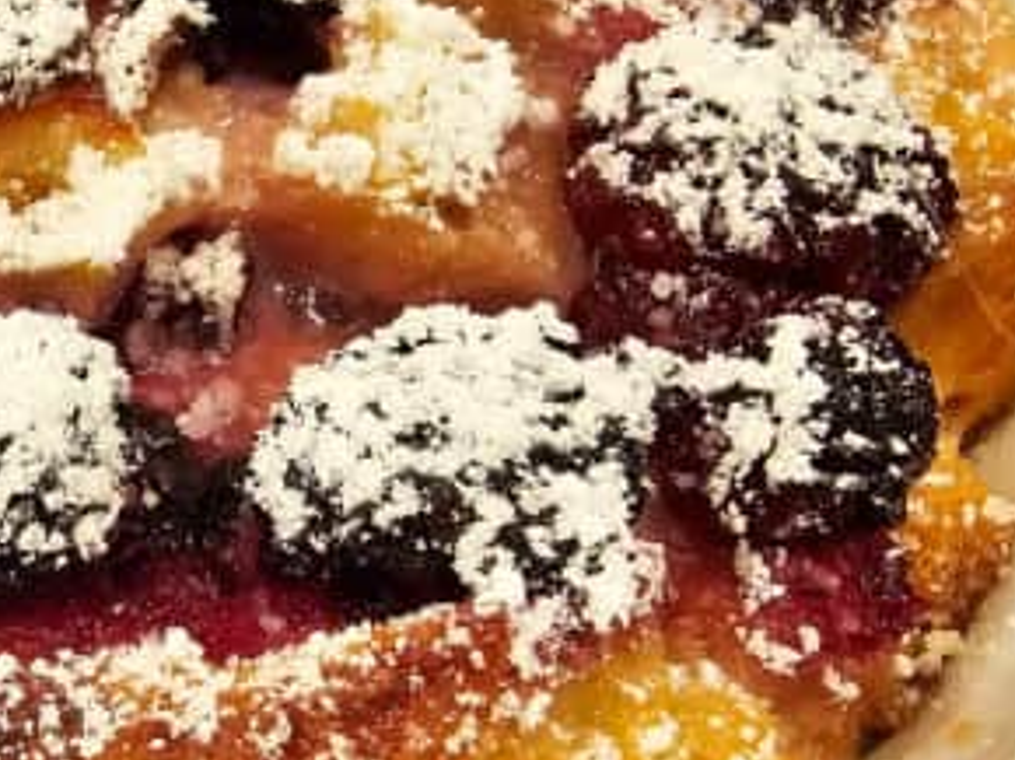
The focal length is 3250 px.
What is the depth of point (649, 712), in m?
0.187
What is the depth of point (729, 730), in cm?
18.8
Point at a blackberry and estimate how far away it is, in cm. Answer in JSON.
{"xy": [460, 464], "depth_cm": 19.0}
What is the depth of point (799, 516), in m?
0.191
